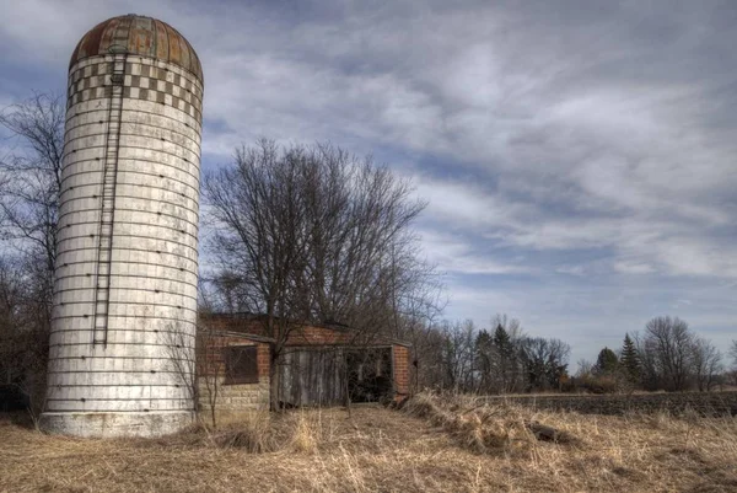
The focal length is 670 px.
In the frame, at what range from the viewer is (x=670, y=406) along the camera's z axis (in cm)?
2303

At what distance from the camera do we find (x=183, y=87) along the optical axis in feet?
52.2

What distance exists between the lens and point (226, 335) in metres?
17.1

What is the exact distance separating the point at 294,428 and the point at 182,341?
4.74 m

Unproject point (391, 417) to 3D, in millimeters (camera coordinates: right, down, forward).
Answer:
(540, 4060, 15875)

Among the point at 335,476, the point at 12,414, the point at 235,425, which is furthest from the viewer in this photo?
the point at 12,414

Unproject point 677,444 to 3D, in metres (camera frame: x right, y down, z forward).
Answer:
(4.61, 2.95, 9.95)

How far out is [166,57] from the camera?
51.2 feet

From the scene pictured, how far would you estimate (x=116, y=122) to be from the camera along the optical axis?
588 inches

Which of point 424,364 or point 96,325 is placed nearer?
point 96,325

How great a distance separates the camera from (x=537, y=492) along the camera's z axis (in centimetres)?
714

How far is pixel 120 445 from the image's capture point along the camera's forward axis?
1212 cm

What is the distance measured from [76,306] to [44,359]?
612 centimetres

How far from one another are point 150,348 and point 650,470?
402 inches

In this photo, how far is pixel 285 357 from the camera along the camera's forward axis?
2056 cm

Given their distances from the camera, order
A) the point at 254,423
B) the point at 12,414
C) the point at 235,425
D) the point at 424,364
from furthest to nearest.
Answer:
the point at 424,364 → the point at 12,414 → the point at 235,425 → the point at 254,423

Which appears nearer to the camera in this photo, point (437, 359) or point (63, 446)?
point (63, 446)

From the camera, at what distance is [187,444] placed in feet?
37.9

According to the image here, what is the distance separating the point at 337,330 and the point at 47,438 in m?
10.5

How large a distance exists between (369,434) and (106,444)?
490 cm

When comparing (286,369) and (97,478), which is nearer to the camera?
(97,478)

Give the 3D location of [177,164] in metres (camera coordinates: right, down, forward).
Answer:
(-4.40, -1.90, 15.38)

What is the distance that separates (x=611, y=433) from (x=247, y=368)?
10.4m
